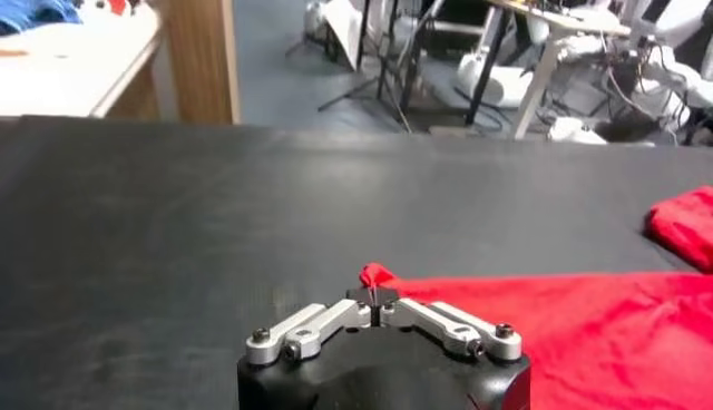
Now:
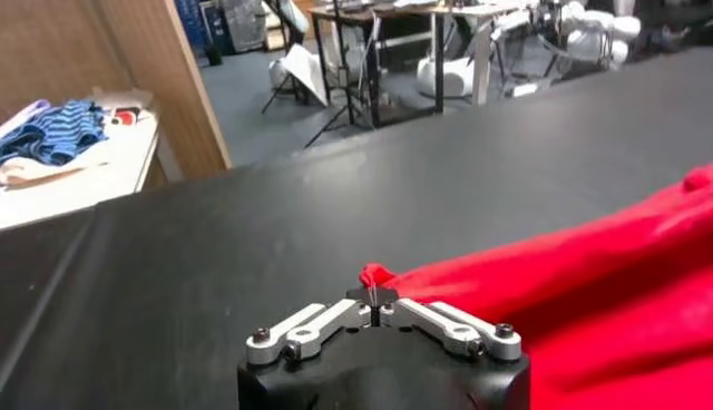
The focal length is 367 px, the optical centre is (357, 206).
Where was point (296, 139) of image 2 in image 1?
[313, 97]
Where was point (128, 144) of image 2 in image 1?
[109, 39]
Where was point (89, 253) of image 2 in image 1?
out of view
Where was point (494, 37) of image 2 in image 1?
[559, 56]
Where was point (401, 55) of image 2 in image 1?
[446, 42]
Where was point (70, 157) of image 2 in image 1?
[14, 31]
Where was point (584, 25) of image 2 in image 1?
[669, 76]
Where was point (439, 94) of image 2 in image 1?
[477, 99]
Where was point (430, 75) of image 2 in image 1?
[472, 74]
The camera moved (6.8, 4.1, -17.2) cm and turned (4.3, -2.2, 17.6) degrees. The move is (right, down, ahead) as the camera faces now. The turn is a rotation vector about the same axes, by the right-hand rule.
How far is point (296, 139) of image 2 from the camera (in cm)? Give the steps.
Same point in image 1: (313, 97)
Lens distortion: small
Corrected for the turn = (313, 97) rotated by (-4.3, 2.2, -17.6) degrees = (302, 142)
Shift in x = 302 - 296 = 6 px, too small to triangulate
Depth ≈ 266.6 cm
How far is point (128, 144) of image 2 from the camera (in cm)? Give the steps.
Same point in image 1: (109, 39)
Lens distortion: small
Corrected for the turn = (109, 39) rotated by (-4.3, 2.2, -17.6) degrees = (102, 150)
Shift in x = 102 - 128 = -26 px
Pixels from centre = 102 - 357 = -255 px
Depth = (focal length × move right - pixels from centre × move ahead) / shift = (367 × 6.8 - (-255) × (-17.2)) / (-26) = (2495.6 - 4386) / (-26) = -1890.4 / (-26) = 72.7 cm
